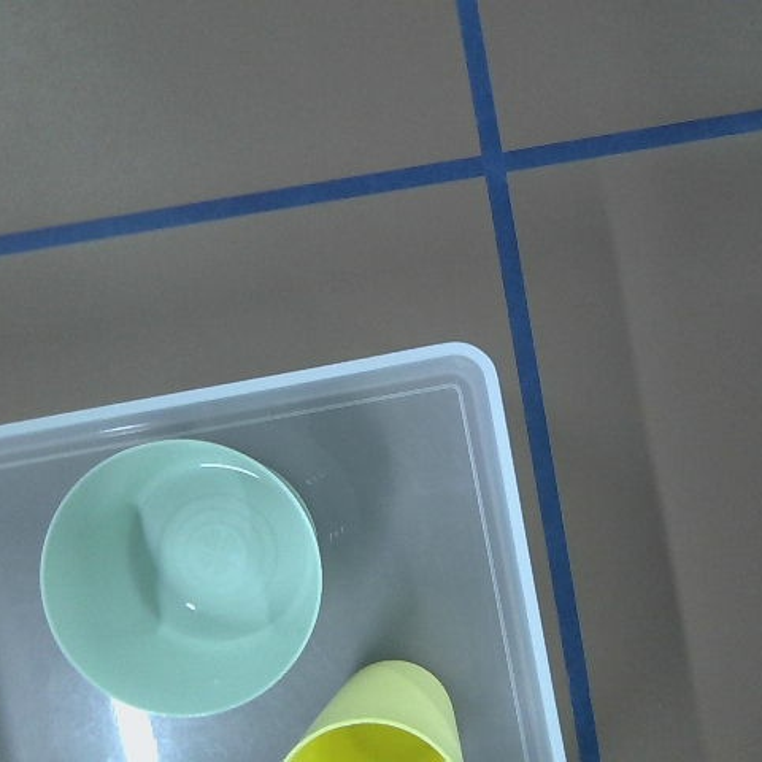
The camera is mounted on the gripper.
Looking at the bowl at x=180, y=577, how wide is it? roughly 11.9 centimeters
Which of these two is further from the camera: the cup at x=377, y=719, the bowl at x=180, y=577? the bowl
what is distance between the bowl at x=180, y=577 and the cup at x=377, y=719 roughly 13.1 centimeters
